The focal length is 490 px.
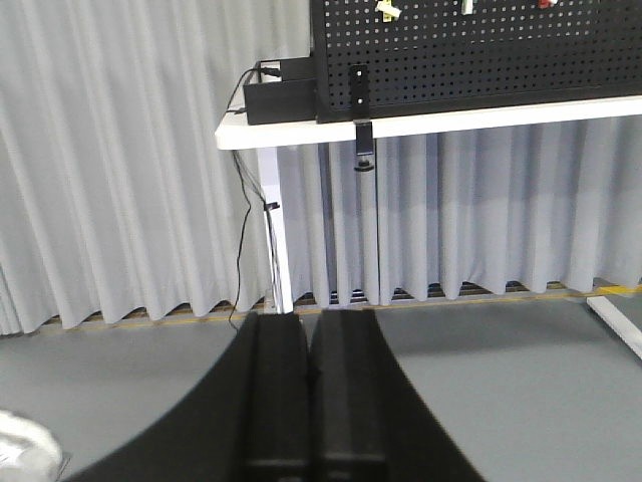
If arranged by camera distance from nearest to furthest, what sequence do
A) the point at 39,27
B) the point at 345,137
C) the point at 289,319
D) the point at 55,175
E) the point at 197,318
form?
the point at 289,319 → the point at 345,137 → the point at 39,27 → the point at 55,175 → the point at 197,318

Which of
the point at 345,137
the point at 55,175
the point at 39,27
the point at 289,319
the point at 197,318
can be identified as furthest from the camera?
the point at 197,318

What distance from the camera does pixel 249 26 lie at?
1.489 meters

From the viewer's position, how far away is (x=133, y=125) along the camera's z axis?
5.292 ft

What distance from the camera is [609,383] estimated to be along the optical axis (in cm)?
140.4

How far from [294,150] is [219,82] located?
315 mm

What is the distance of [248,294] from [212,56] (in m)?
0.846

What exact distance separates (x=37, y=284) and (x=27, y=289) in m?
0.037

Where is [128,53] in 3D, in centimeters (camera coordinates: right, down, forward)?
(-55.8, -51.6, 154.3)

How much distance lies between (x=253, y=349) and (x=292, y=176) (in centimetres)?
157.3

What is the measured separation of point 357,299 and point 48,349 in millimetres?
1102

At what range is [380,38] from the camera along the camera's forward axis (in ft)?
2.710

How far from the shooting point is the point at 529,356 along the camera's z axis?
1.533 metres

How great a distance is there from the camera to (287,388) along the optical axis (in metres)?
0.090

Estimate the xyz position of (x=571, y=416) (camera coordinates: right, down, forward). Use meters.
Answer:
(0.682, 0.509, 1.307)

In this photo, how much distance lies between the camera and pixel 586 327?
5.414ft

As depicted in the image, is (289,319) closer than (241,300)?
Yes

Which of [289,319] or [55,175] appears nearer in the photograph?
[289,319]

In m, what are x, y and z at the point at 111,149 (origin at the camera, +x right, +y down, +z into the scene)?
(-0.632, -0.229, 1.595)

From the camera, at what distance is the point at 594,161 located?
1.630m

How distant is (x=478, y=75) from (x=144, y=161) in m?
1.166

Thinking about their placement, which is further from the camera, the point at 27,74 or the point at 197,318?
the point at 197,318

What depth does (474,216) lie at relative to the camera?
5.742ft
